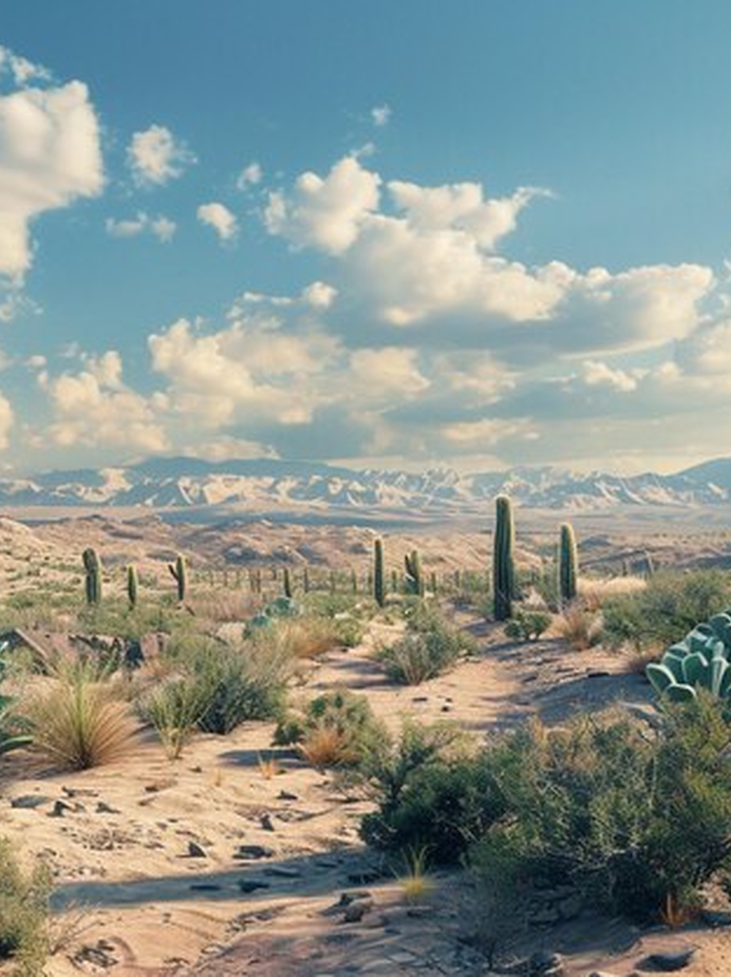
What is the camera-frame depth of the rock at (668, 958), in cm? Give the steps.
Opposite edges: (641, 963), (694, 958)
Actual span across the view: about 24.5 cm
Span in the image = sqrt((694 - 641)^2 + (963 - 958)^2) = 53 px
Focal length: about 990 px
Depth = focal length * actual span / span in the image = 990 * 24.5 / 53 = 457.6 cm
